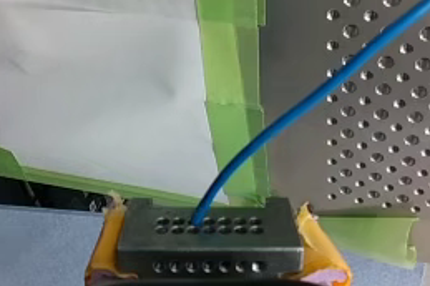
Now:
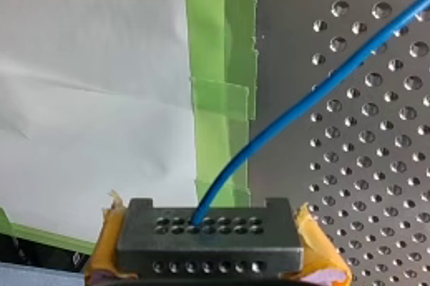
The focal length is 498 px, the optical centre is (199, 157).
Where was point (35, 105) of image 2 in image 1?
[32, 35]
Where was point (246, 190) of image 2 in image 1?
[259, 108]
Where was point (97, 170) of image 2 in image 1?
[102, 101]
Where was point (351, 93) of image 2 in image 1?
out of view
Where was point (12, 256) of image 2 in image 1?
[25, 198]
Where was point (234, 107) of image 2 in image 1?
[242, 12]
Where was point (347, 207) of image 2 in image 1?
[368, 116]
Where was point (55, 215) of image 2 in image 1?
[64, 154]
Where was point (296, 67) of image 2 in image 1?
out of view
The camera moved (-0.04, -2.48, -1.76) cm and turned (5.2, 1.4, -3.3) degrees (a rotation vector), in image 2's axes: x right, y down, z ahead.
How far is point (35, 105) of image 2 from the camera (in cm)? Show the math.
Match in image 1: (32, 35)
Lens distortion: small
Corrected for the turn = (32, 35) rotated by (-5.2, -1.4, 3.3) degrees = (28, 72)
Parallax in y = 72 - 105 = -33 px
Pixels from centre = 72 - 157 = -85 px
Depth = (focal length * move down - pixels from centre * move ahead) / parallax = (498 * (-2.48) - (-85) * (-1.76)) / (-33) = (-1235.04 - 149.6) / (-33) = -1384.64 / (-33) = 42.0 cm
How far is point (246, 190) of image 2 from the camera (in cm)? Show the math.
Match in image 1: (259, 108)
Lens distortion: small
Corrected for the turn = (259, 108) rotated by (-5.2, -1.4, 3.3) degrees = (248, 157)
Parallax in y = 157 - 190 = -33 px
Pixels from centre = 157 - 157 = 0 px
Depth = (focal length * move down - pixels from centre * move ahead) / parallax = (498 * (-2.48) - 0 * (-1.76)) / (-33) = (-1235.04 - 0) / (-33) = -1235.04 / (-33) = 37.4 cm
